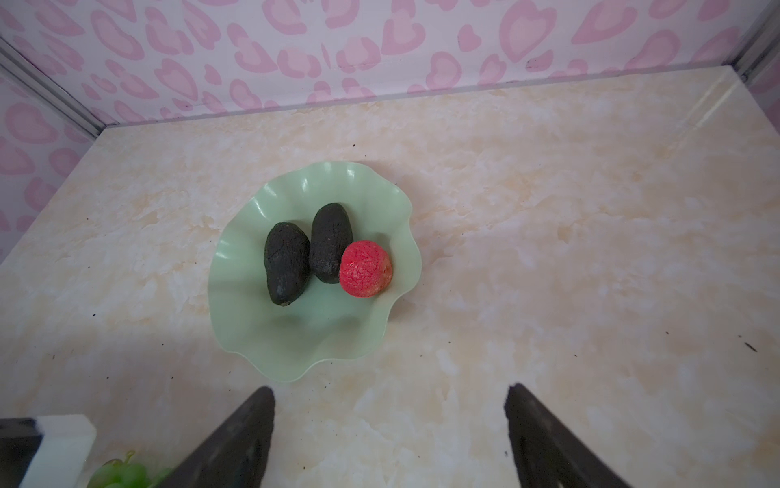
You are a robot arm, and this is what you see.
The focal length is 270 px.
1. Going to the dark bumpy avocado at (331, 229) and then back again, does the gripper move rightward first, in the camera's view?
no
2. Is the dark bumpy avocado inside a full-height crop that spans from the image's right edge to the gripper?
no
